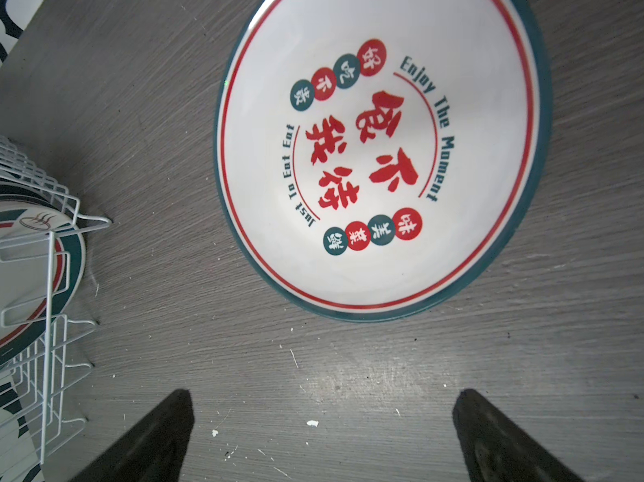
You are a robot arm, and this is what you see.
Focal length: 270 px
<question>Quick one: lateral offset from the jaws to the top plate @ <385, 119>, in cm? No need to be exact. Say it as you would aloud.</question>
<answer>right three centimetres</answer>
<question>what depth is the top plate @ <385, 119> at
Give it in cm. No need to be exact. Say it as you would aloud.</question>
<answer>seventeen centimetres</answer>
